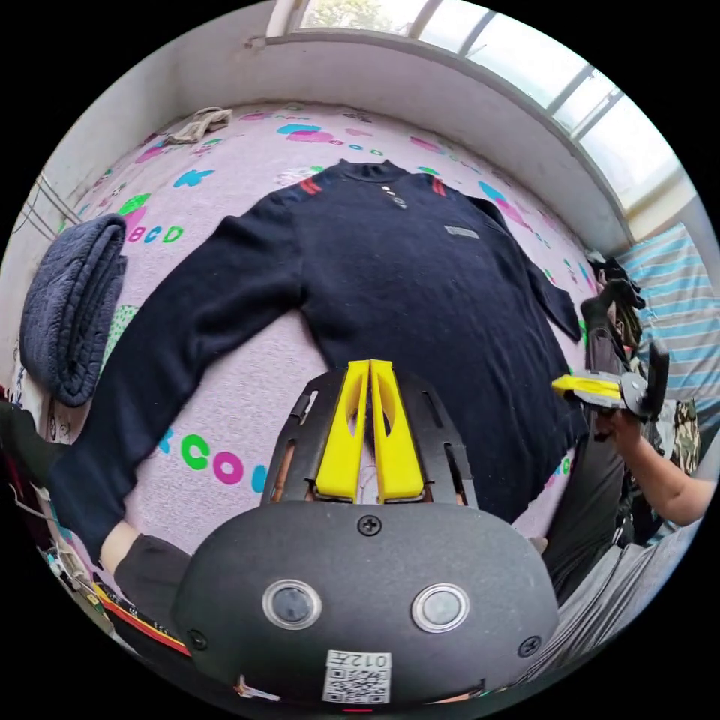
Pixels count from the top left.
1. Length of the straight line joining the pink patterned bed sheet seen at 247,390 and the surface at 262,282? In millimetres, please.
about 137 mm
2. Length of the straight line joining the surface at 298,190 and the surface at 416,319? In millimetres, please.
about 321 mm
3. Length of the straight line joining the black long sleeve shirt seen at 420,285 and the surface at 427,311? In millimetres, please.
about 45 mm
4. Length of the straight line joining the surface at 478,413 and the surface at 236,228? In millimetres, please.
about 458 mm
5. How far back from the lens is the black long sleeve shirt seen at 420,285? In millimetres, please.
about 304 mm
6. Of the surface at 478,413 and the surface at 208,387, which has the smaller depth?
the surface at 208,387
